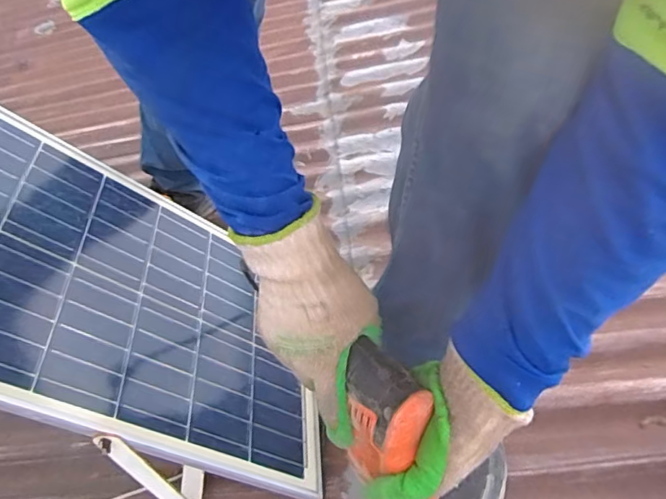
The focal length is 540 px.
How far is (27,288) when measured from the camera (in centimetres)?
50.7

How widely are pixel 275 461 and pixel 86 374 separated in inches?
9.35

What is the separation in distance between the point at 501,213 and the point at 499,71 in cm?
9.8

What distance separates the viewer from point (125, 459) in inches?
19.59

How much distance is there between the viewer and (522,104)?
1.018 feet

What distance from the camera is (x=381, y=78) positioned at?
1280 millimetres

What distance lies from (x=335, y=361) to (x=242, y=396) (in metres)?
0.257

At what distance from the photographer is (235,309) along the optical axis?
0.713 meters

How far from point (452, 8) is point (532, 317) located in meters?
0.188

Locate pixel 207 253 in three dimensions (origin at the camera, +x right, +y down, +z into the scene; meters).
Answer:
(-0.174, 0.006, 0.728)

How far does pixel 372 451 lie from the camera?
431 mm

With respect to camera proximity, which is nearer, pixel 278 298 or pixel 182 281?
pixel 278 298

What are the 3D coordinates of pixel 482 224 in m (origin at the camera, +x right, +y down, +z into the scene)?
(0.102, -0.016, 0.392)

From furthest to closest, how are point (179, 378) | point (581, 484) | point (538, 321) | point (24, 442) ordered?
point (24, 442)
point (581, 484)
point (179, 378)
point (538, 321)

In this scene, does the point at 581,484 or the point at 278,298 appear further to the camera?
the point at 581,484

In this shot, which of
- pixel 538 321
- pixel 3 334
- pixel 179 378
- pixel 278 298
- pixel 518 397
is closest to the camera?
pixel 538 321

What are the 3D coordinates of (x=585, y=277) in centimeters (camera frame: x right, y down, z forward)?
(13.6, 1.7, 31.0)

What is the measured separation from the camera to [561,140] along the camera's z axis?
0.309 metres

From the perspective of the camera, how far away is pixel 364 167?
42.24 inches

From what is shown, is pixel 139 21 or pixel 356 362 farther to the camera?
pixel 356 362

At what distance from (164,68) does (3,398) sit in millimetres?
324

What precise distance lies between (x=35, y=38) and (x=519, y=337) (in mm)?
2035

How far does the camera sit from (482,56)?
0.311m
